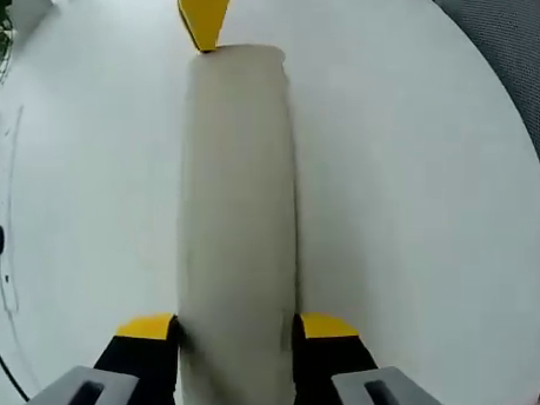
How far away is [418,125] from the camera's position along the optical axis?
147 millimetres

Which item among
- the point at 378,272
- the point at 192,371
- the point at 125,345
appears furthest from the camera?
the point at 378,272

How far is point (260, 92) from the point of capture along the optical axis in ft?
0.401

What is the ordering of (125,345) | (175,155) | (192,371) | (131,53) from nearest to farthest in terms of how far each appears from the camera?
(125,345) < (192,371) < (175,155) < (131,53)

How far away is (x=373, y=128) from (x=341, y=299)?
0.353 feet

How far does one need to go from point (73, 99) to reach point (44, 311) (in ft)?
0.730

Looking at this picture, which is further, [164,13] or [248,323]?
[164,13]

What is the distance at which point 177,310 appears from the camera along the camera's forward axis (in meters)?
0.139

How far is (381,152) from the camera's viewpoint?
14.6 cm

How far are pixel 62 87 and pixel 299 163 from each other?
0.951ft

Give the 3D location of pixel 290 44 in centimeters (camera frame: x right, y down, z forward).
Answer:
(1.9, -12.5, 16.9)

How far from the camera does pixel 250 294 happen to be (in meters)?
0.104

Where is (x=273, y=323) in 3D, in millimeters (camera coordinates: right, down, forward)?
(3, 54, 103)

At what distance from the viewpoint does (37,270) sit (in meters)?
0.154

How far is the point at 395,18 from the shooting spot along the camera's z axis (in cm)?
16.8

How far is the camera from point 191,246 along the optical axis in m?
0.108

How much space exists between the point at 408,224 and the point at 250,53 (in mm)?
140

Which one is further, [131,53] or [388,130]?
[131,53]

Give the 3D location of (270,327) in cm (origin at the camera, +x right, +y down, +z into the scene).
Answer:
(0.1, 5.6, 10.2)

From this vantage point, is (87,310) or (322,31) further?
(322,31)

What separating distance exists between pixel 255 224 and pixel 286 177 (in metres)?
0.027

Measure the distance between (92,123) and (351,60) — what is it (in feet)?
0.744

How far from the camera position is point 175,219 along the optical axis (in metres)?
0.150
